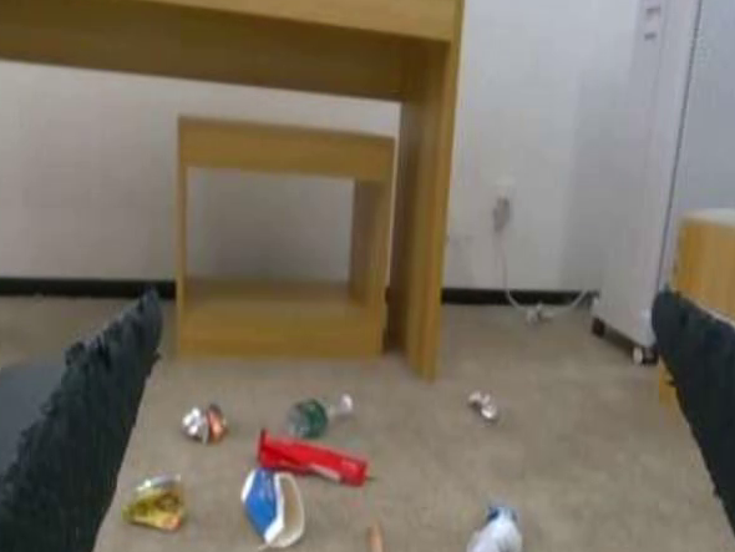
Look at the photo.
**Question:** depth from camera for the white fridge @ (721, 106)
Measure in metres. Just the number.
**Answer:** 1.78

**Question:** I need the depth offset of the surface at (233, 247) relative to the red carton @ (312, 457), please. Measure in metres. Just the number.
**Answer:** 0.90

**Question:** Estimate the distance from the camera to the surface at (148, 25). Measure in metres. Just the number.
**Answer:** 1.57

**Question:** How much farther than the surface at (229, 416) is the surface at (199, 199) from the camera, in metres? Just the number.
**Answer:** 0.67

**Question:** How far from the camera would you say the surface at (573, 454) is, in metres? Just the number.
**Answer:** 1.32

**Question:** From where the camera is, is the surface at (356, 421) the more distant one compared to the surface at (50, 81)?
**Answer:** nope

